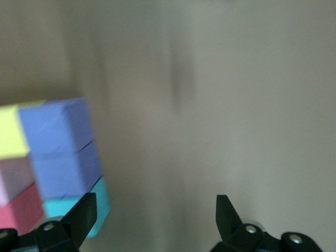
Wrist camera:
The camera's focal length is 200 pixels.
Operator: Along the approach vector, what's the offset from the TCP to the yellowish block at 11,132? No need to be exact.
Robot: It's 9 centimeters.
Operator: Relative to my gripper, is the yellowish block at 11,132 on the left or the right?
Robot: That's left.
